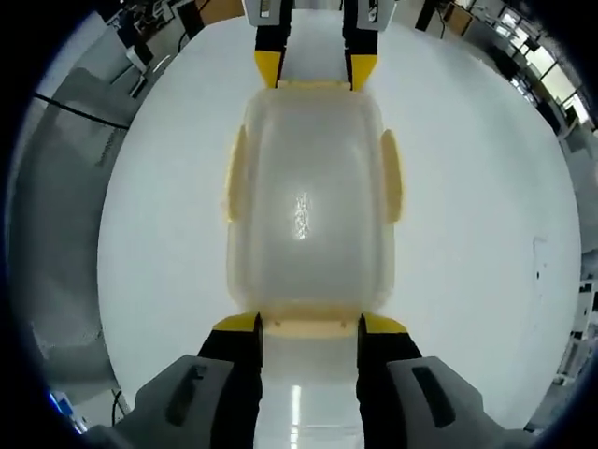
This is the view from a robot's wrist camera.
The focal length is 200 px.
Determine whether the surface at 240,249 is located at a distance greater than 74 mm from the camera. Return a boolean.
true

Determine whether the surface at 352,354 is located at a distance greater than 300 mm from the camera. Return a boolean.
false

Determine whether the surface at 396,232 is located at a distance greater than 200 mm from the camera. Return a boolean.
false

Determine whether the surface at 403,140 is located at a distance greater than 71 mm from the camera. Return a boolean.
true

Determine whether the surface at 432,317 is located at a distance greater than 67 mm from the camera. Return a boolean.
true

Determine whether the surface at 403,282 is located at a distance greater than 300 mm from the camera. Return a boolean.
false

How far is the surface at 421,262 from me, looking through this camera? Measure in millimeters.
131 mm

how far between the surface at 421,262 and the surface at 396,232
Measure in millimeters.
32 mm

